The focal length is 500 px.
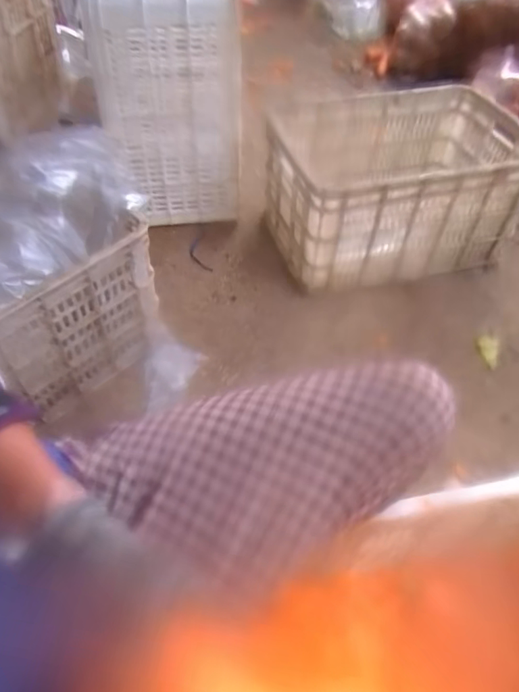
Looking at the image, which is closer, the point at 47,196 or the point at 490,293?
the point at 47,196

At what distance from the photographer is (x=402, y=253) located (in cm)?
108.7

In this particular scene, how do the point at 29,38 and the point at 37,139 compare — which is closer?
the point at 37,139

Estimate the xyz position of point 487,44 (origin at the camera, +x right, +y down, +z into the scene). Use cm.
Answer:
(72.9, -96.5, 162.9)

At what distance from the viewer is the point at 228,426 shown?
0.41 m

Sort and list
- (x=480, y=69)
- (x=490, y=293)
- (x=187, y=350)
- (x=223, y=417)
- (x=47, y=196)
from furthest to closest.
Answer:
(x=480, y=69) > (x=490, y=293) > (x=187, y=350) > (x=47, y=196) > (x=223, y=417)

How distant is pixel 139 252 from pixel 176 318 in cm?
29.3

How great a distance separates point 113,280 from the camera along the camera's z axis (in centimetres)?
82.7

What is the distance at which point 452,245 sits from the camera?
110.6 cm

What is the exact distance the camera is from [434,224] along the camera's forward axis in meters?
1.08

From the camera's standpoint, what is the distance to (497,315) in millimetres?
1151

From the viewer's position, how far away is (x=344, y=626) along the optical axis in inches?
22.91

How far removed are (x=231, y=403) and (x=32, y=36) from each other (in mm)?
1075

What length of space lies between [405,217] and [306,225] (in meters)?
0.21

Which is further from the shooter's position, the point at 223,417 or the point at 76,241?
the point at 76,241

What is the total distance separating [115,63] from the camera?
1023 mm

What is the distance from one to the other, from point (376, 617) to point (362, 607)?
0.02m

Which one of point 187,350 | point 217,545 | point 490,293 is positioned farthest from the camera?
point 490,293

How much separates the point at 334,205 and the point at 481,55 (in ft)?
3.83

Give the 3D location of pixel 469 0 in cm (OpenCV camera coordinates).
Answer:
(65.6, -108.3, 159.0)

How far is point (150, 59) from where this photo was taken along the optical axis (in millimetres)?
1018

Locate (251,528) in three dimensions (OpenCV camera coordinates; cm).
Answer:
(-0.6, 13.8, 38.2)

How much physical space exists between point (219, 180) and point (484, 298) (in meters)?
0.68
